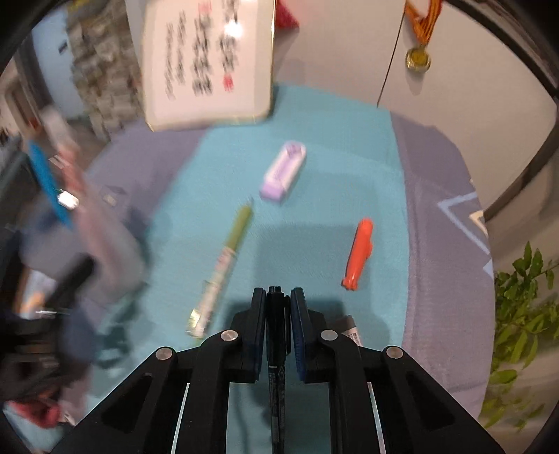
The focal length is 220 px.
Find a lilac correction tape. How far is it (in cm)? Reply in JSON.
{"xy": [283, 171], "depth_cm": 20.0}
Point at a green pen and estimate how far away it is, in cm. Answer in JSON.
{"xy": [227, 265], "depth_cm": 16.5}
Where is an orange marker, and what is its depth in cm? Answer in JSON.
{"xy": [358, 253], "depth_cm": 17.0}
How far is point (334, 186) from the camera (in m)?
0.212
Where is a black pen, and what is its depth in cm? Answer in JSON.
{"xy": [276, 367], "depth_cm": 10.9}
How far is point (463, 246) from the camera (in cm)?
18.5
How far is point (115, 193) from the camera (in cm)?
20.3
